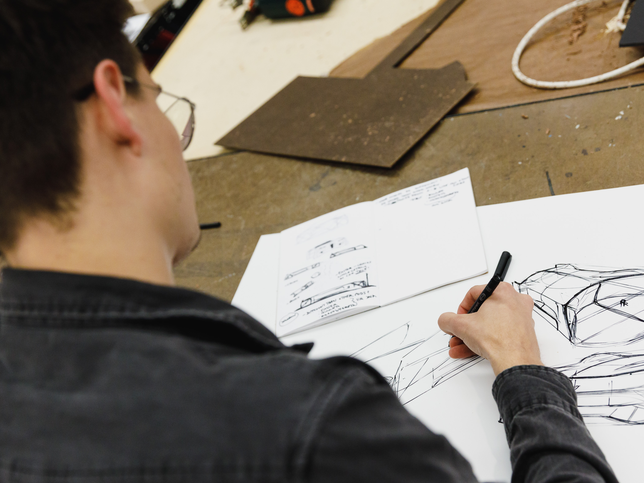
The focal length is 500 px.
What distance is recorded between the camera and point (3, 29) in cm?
45

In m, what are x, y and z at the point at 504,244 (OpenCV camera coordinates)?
(0.32, 0.00, 0.85)

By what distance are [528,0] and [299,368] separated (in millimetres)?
1411

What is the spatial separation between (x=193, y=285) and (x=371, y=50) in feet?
2.96

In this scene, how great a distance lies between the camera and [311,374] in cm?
39

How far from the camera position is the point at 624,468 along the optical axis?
57cm

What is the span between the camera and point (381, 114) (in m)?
1.23

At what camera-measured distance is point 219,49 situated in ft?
6.26

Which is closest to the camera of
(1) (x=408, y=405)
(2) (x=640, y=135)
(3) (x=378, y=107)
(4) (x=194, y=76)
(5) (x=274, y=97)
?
(1) (x=408, y=405)

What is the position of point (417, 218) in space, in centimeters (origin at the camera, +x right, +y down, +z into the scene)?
(19, -4, 97)

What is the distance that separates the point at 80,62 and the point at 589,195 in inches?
30.9

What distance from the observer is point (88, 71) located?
0.50 metres

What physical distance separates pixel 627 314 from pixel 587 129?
0.44 meters

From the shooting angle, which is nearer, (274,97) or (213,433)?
(213,433)

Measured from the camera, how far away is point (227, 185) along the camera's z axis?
1.32 meters

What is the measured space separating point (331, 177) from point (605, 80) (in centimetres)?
64

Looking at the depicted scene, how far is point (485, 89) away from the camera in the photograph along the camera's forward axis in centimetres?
120

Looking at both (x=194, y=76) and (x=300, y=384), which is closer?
(x=300, y=384)

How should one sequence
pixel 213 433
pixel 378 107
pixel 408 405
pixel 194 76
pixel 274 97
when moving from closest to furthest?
pixel 213 433, pixel 408 405, pixel 378 107, pixel 274 97, pixel 194 76

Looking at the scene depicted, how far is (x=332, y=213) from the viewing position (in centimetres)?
107

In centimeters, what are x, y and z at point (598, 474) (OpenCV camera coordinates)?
(30, 25, 51)

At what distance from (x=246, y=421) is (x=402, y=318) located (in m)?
0.52

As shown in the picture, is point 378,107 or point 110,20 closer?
point 110,20
